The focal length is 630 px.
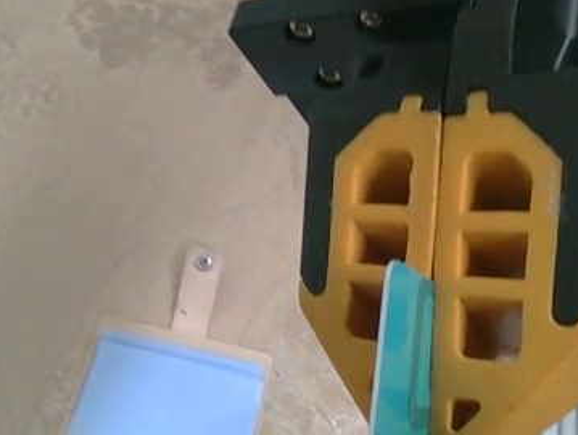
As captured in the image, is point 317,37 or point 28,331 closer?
point 317,37

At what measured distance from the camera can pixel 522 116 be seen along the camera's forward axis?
10.2 centimetres

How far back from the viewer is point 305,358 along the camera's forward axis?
38.3cm

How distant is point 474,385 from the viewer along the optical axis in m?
0.101

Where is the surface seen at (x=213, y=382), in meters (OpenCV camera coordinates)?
(-0.043, 0.095, 0.357)

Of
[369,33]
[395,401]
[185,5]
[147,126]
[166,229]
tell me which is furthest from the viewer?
[185,5]

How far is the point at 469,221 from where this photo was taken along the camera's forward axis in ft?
0.341

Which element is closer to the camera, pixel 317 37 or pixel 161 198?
pixel 317 37

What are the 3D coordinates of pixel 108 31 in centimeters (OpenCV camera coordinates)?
(-14.6, -15.0, 51.6)

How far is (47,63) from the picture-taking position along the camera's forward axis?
0.482 metres

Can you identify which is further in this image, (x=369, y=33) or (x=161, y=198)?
(x=161, y=198)

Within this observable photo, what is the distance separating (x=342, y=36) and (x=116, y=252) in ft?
0.995

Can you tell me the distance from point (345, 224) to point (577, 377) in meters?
0.047

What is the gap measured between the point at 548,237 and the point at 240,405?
0.285 m

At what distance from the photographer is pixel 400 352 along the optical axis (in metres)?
0.094

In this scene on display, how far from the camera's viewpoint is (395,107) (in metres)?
0.117

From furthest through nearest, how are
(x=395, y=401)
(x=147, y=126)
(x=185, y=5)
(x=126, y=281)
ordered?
(x=185, y=5)
(x=147, y=126)
(x=126, y=281)
(x=395, y=401)

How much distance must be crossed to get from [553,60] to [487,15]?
0.046 ft

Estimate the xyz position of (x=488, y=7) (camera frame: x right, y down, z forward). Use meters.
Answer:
(0.034, -0.036, 0.108)

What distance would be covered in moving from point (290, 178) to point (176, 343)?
0.158 meters

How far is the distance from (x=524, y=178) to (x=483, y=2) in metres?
0.031

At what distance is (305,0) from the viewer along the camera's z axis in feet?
0.426

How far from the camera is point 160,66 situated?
505mm
